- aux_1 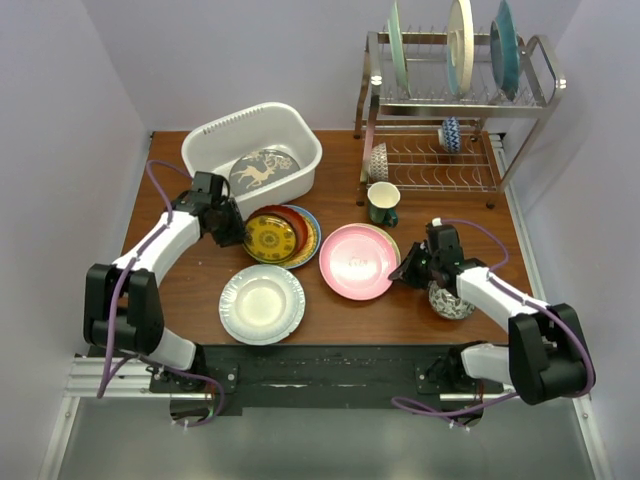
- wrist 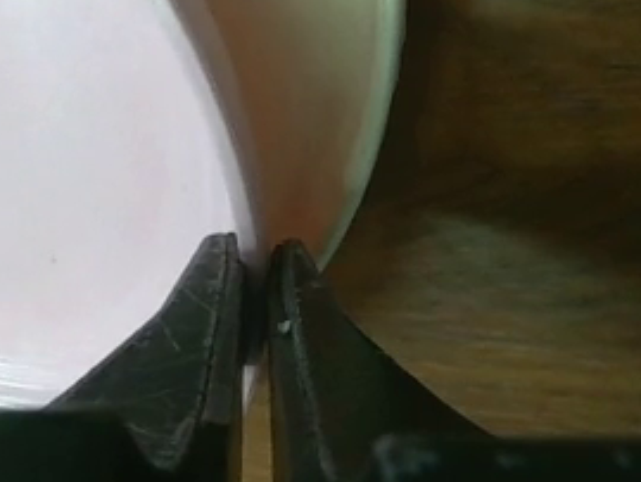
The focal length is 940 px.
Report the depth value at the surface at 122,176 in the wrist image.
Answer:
16.1 centimetres
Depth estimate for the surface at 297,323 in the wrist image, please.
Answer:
10.6 centimetres
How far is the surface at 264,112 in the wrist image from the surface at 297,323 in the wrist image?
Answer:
5.5 centimetres
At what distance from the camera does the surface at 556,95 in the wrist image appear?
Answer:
13.7 centimetres
